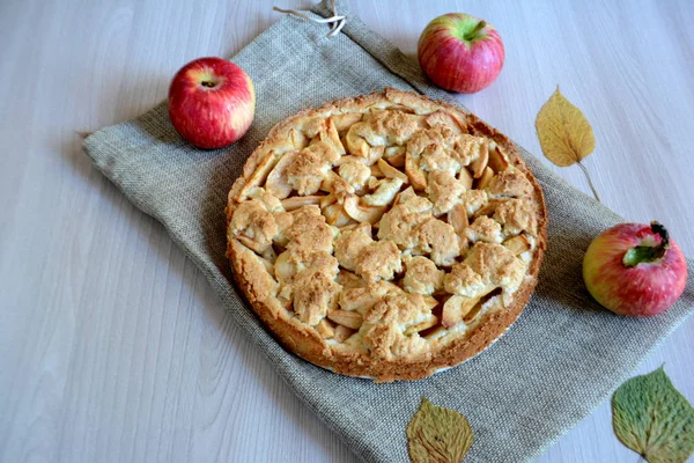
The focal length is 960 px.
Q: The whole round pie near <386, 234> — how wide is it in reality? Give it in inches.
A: Around 8.9 inches
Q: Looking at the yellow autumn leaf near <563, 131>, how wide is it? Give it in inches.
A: Around 1.7 inches
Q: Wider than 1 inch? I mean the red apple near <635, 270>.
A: Yep
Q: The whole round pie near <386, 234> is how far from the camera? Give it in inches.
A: Around 27.0 inches
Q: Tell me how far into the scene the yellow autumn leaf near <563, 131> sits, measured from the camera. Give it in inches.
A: Around 32.1 inches
